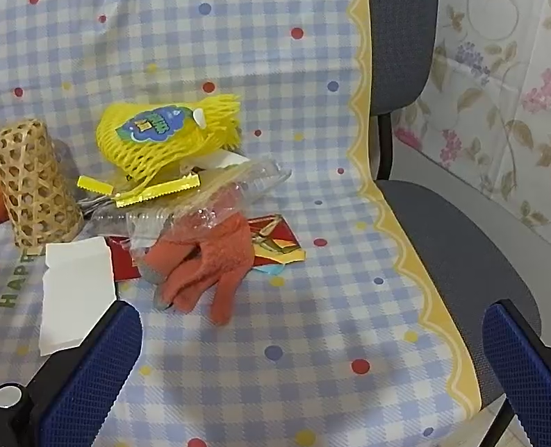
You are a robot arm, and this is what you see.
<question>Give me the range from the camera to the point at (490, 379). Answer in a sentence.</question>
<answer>The distance between the camera and the point at (490, 379) comes out to 12.7 inches.</answer>
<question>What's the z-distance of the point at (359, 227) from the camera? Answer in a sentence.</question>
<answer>From the viewpoint of this photo, the point at (359, 227) is 19.2 inches away.</answer>
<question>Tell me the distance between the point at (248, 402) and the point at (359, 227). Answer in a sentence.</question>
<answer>The real-world distance between the point at (248, 402) and the point at (359, 227) is approximately 9.9 inches.</answer>
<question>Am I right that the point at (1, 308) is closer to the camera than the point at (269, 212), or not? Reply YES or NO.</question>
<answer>YES</answer>
